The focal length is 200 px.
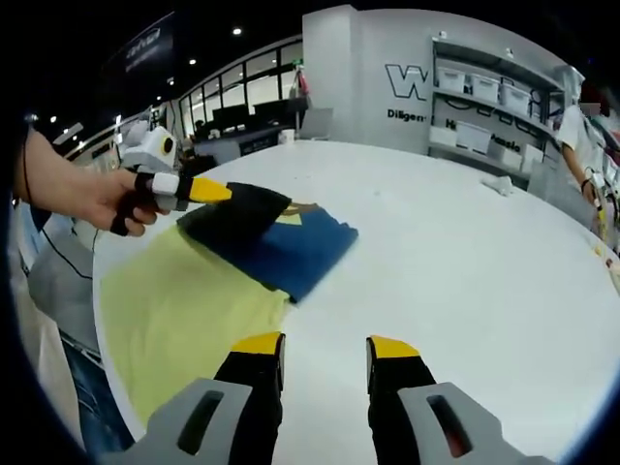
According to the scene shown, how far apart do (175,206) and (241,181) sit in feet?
1.325

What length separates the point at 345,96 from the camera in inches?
80.48

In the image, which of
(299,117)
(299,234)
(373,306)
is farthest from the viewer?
(299,117)

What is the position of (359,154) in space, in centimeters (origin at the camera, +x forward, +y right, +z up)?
(77.4, 15.6, 36.0)

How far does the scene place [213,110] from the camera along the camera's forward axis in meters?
2.196

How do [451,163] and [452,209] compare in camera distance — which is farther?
[451,163]

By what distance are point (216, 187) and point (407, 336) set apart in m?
0.254

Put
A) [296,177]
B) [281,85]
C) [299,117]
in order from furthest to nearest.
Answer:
[281,85], [299,117], [296,177]

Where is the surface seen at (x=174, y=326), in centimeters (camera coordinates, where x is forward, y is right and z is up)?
(18.5, -17.7, -10.2)

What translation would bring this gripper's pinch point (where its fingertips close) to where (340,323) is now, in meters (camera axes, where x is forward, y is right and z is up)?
(0.072, 0.008, -0.027)

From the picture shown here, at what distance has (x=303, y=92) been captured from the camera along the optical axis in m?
2.137

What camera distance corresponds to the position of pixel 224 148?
6.962 feet

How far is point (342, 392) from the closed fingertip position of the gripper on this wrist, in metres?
0.074

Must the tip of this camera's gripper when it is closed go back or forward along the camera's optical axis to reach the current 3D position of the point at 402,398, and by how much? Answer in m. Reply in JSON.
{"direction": "back", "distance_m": 0.079}

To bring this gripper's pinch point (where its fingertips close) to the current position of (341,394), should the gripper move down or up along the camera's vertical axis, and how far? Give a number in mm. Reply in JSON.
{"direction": "down", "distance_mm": 74}

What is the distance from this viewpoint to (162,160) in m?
0.194

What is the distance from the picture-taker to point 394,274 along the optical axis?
25.0 cm

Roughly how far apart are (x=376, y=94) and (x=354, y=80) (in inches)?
13.20

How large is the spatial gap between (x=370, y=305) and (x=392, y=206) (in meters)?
0.249

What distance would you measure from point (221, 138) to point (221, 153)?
0.689 ft

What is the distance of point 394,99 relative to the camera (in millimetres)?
1960

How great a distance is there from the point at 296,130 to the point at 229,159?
3.185ft

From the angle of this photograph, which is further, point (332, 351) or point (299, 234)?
point (299, 234)

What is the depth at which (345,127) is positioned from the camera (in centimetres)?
229.6

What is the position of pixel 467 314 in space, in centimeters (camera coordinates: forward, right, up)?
(18.7, 17.2, -8.5)

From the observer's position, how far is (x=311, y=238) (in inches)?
12.20

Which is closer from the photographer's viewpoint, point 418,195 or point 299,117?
point 418,195
